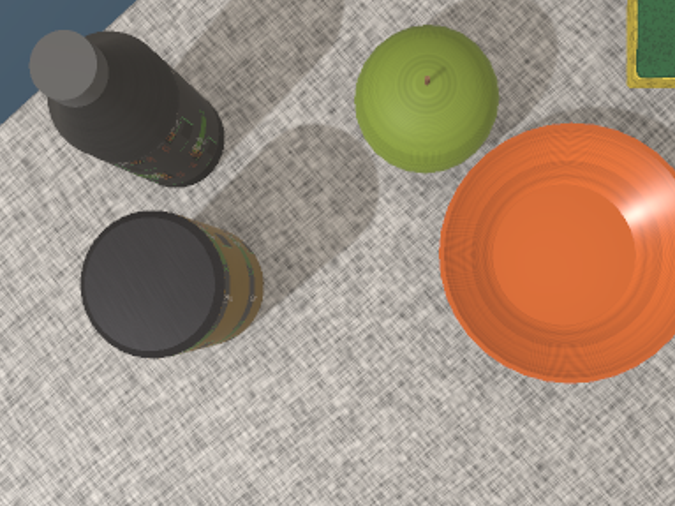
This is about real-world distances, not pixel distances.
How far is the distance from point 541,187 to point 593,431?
150 millimetres

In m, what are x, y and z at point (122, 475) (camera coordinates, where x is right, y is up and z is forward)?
(-0.137, -0.142, 0.502)

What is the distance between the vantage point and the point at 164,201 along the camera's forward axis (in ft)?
1.667

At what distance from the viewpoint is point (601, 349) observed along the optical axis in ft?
1.517

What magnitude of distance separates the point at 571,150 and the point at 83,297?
11.25 inches

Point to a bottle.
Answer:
(127, 106)

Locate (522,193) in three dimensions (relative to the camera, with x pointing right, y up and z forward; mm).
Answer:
(112, 36, 481)

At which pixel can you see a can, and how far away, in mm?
(170, 284), 392 mm

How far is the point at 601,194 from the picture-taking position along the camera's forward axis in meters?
0.478

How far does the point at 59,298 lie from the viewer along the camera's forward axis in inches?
20.15

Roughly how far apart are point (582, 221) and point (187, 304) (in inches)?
9.50

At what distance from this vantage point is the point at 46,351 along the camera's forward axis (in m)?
0.511

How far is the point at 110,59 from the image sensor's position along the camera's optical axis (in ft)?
1.206

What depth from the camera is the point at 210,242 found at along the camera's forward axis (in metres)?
0.395

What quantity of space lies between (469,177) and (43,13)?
498 millimetres

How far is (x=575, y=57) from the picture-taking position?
0.488 metres
